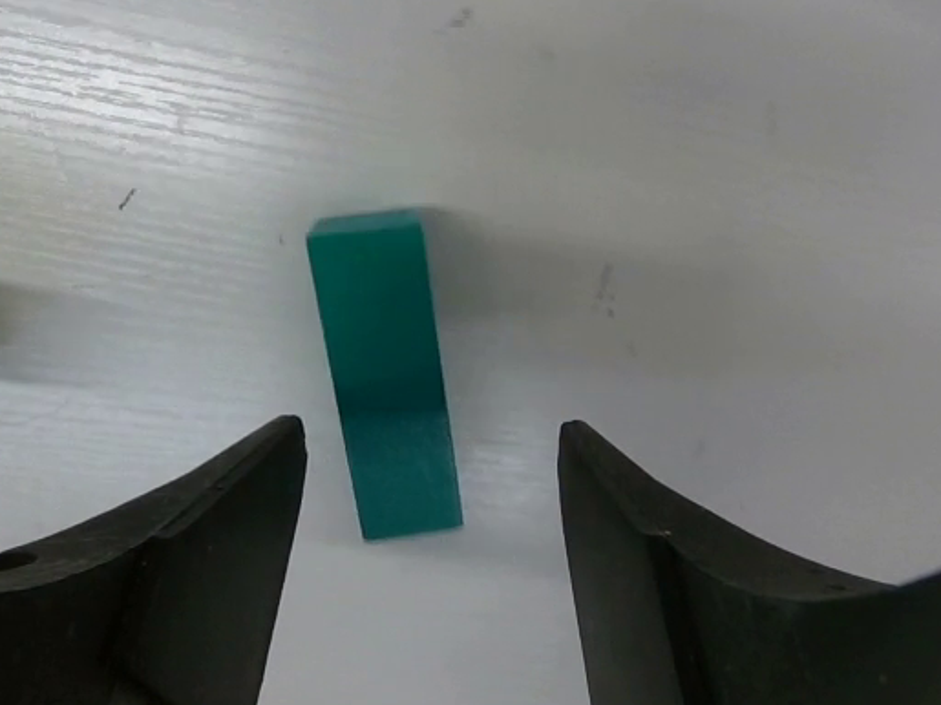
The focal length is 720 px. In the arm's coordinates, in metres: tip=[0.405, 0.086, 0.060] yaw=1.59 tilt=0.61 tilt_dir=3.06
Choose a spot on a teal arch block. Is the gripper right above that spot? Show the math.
Teal arch block: pixel (386, 386)
Where the gripper would land: (427, 416)
Gap right in the image ≈ -0.009 m
Gap up in the image ≈ 0.007 m
Image right, in the arm's axes = (cos(yaw), sin(yaw)) = (cos(1.59), sin(1.59)) = (-0.019, 1.000)
Image up, in the arm's axes = (-sin(yaw), cos(yaw)) = (-1.000, -0.019)
Move = gap right × image right + gap up × image up = -0.009 × (-0.019, 1.000) + 0.007 × (-1.000, -0.019) = (-0.007, -0.009) m
New position = tip + move = (0.405, 0.086) + (-0.007, -0.009) = (0.398, 0.077) m
Length of the move = √((-0.007)² + (-0.009)²) = 0.011 m
Lined up (within 0.02 m)? 0.011 < 0.02, so yes
